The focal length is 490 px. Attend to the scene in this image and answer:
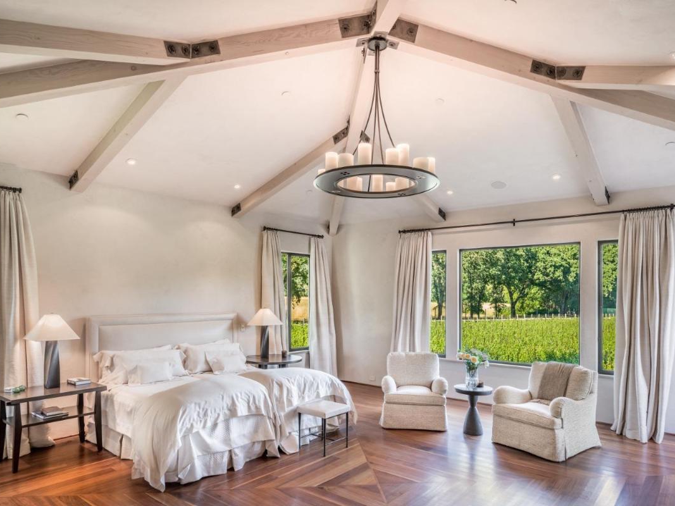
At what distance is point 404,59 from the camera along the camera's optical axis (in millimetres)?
4149

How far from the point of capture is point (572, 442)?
470cm

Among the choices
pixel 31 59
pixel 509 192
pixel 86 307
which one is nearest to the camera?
pixel 31 59

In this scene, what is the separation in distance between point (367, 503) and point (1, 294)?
396 cm

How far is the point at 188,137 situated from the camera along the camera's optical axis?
5209 mm

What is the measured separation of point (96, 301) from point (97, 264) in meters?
0.43

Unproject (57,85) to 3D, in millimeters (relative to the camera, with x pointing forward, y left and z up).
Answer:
(3532, 2028, 1211)

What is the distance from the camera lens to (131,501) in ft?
12.0

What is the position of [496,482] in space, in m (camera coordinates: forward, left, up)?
(4.05, -1.33, -1.92)

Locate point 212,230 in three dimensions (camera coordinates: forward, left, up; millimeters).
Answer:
(6948, 1777, 320)

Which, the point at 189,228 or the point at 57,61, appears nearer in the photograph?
the point at 57,61

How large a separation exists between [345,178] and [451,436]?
335 cm

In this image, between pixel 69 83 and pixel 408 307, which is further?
pixel 408 307

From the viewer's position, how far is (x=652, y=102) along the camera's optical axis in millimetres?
3922

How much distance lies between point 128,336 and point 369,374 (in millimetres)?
4062

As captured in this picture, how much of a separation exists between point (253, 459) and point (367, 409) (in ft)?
7.63

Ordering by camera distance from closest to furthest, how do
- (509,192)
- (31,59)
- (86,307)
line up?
(31,59), (86,307), (509,192)

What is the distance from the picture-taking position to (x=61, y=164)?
5272mm

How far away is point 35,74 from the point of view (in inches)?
139

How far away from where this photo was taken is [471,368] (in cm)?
563

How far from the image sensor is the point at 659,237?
17.9 ft

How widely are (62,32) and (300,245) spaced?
5.37m

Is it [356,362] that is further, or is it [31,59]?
[356,362]
